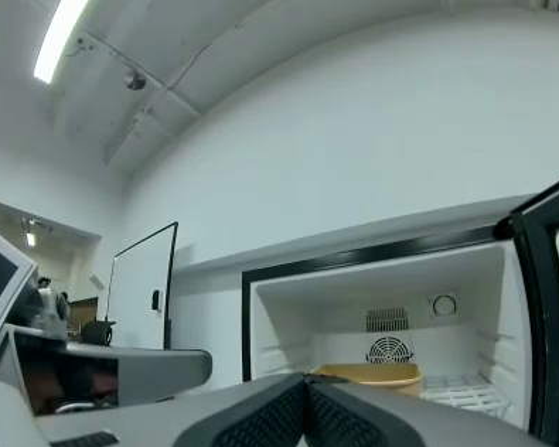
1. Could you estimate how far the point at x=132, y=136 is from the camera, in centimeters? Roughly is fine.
228 centimeters.
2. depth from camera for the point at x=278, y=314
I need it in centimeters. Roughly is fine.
36 centimeters.
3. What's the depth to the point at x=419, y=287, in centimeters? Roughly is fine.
32 centimeters.
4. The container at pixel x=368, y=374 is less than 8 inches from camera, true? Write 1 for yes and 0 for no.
0
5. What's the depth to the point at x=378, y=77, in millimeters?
999 millimeters.
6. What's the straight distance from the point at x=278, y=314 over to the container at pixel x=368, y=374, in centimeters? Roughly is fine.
19 centimeters.
